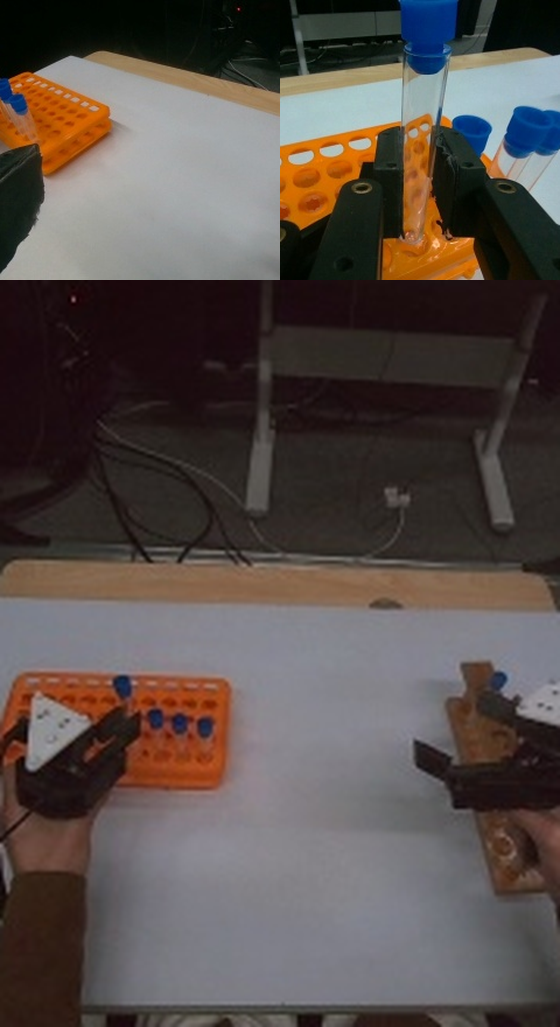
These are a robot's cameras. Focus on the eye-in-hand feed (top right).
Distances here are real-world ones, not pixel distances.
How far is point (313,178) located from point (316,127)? 12.2 centimetres
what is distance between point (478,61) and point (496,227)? 52.5 centimetres
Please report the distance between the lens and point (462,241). 14.5 centimetres
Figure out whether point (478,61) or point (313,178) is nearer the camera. Point (313,178)
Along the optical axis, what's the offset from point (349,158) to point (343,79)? 23.0 centimetres
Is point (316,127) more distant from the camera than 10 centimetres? Yes
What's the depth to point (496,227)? 6.4 centimetres
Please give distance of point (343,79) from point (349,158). 26.7 centimetres
